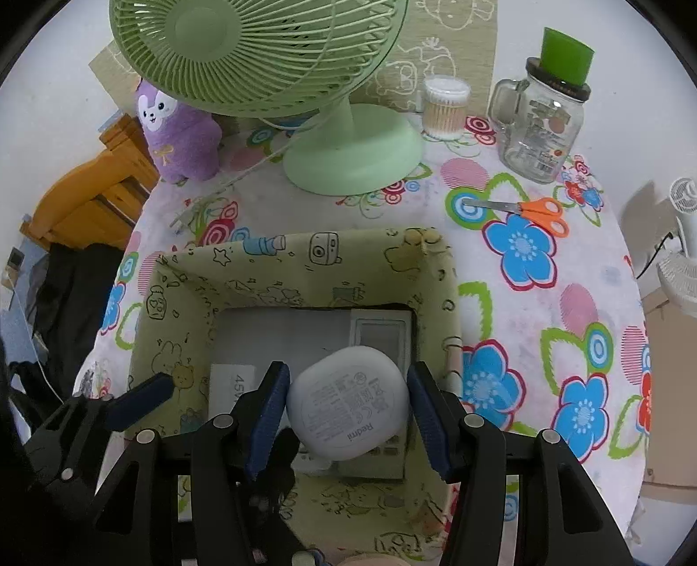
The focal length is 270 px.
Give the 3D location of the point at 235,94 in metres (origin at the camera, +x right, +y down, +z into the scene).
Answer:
(-0.077, -0.132, 0.144)

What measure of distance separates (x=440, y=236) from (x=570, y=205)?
0.26 metres

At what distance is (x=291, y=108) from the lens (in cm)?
18.3

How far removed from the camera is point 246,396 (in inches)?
3.53

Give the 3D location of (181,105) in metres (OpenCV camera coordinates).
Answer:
(-0.214, -0.233, 0.247)

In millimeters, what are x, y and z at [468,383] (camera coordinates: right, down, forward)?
(94, 77, 188)

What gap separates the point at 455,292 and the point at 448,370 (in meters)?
0.04

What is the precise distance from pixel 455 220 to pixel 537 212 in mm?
104

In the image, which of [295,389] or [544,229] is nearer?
[295,389]

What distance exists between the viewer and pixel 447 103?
0.25m

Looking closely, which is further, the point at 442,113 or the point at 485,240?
the point at 442,113

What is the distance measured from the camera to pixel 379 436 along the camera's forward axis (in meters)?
0.10

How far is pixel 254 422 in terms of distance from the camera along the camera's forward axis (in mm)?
76

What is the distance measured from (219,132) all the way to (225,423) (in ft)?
1.23

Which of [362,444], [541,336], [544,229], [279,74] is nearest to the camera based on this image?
[362,444]

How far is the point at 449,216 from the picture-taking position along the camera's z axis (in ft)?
0.83

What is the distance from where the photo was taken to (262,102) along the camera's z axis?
159mm

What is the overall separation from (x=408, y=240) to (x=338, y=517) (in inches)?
5.70

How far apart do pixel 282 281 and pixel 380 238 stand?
7.4cm

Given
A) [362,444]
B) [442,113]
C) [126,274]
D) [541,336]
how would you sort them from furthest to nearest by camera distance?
[126,274]
[442,113]
[541,336]
[362,444]

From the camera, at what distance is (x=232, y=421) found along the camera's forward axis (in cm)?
7.4

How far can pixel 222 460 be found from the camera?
58 mm

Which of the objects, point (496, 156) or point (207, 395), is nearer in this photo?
point (207, 395)
